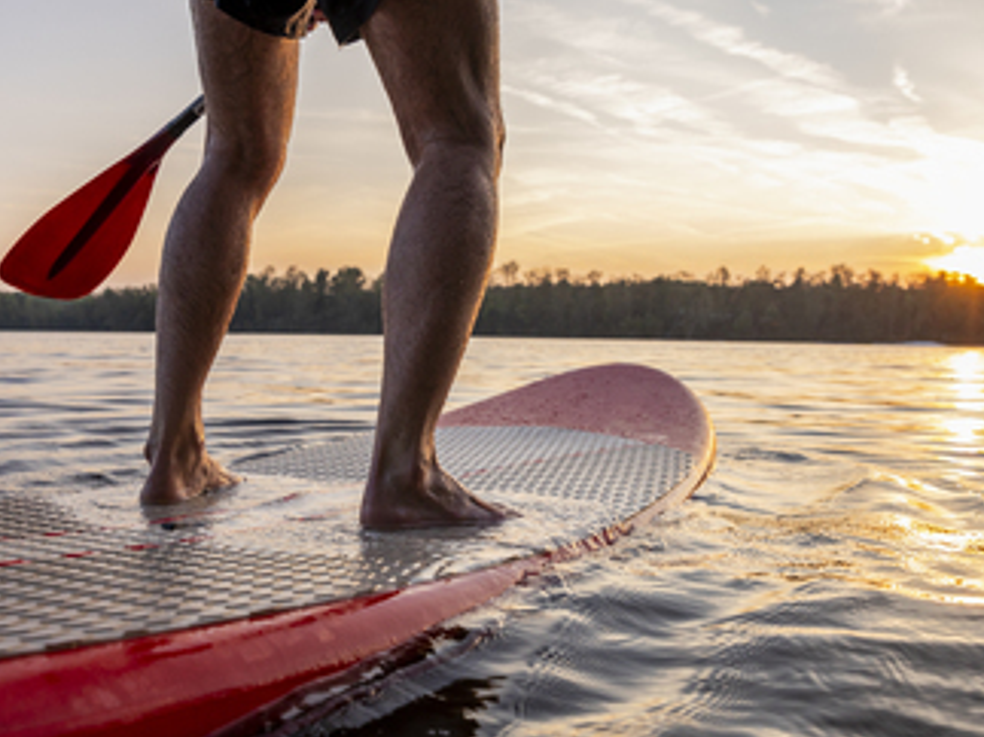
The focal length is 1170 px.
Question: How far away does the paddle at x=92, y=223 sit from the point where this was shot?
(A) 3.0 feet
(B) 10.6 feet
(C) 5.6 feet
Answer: (C)

